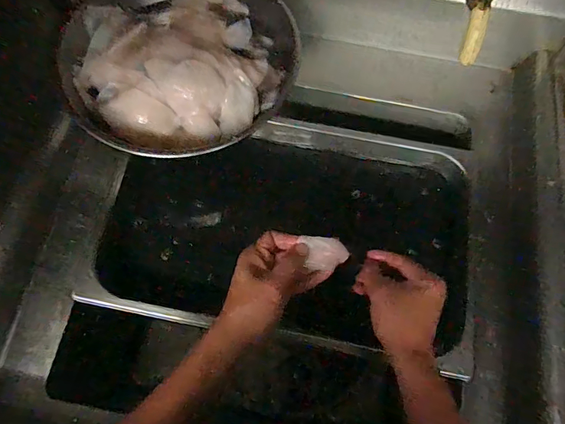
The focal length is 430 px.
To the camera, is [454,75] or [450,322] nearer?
[450,322]

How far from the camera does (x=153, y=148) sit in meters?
0.565

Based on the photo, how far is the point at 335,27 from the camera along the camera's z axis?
68.9 cm

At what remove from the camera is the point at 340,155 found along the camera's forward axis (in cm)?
68.8

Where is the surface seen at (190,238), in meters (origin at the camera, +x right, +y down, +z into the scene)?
(-0.139, 0.041, 0.645)

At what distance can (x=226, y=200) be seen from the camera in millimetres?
671

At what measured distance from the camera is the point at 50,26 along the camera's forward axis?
21.37 inches

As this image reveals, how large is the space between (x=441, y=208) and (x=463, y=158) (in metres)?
0.086

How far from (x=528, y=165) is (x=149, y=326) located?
580 millimetres

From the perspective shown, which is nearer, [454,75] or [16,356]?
[16,356]

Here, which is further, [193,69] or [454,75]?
[454,75]

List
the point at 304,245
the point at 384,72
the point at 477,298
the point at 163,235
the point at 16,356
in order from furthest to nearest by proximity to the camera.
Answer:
the point at 384,72
the point at 163,235
the point at 477,298
the point at 16,356
the point at 304,245

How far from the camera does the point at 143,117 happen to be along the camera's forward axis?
55.4 centimetres

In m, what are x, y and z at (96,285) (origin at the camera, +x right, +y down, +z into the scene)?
(-0.249, 0.099, 0.573)

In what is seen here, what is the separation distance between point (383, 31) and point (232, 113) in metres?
0.304

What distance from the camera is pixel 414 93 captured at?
27.53 inches

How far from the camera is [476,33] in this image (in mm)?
355

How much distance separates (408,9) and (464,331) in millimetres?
485

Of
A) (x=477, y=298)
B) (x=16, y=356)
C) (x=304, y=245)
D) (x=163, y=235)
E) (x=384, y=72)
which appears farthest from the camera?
(x=384, y=72)

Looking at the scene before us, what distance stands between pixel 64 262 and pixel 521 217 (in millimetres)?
604

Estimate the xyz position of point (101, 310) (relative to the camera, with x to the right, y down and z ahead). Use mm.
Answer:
(-242, 132, 573)

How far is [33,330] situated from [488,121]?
69.6 centimetres

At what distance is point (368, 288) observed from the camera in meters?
0.473
